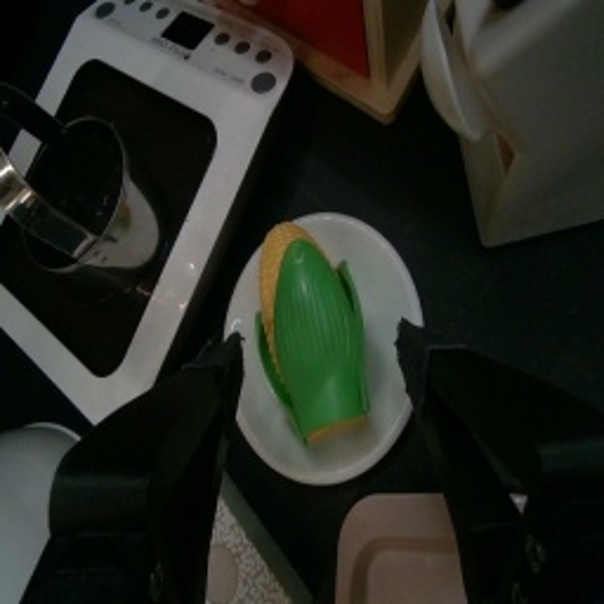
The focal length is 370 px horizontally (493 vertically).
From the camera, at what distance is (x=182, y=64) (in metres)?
0.209

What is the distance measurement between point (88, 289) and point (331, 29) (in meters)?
0.165

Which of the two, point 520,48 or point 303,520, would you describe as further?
point 303,520

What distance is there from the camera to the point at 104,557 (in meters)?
0.067

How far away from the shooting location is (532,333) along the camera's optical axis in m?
0.168

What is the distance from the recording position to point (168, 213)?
0.636 ft

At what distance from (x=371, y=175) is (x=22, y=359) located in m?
0.244

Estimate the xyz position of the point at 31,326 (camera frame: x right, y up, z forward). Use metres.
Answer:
(-0.153, -0.011, 0.206)

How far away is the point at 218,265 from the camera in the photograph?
0.649 feet

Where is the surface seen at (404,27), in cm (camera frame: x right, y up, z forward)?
(5.0, 10.2, 18.2)

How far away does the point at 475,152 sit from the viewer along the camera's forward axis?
0.541 ft

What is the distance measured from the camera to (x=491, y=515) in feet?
0.335

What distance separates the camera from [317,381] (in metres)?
0.147

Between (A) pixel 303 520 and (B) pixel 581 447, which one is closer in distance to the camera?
(B) pixel 581 447

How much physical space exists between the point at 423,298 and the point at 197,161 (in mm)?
128

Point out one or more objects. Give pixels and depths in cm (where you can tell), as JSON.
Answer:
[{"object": "white block", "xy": [532, 121], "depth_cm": 10.6}, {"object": "pale pink slab", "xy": [449, 555], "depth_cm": 15.9}, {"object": "toy corn", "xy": [319, 352], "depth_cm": 14.7}, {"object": "metal cup", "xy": [69, 192]}, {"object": "white toy stove", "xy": [168, 145], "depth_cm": 20.2}, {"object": "white plate", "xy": [383, 267], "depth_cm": 18.3}]

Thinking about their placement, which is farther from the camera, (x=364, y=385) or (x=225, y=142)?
(x=225, y=142)

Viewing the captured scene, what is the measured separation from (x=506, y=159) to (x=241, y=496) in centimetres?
16.1
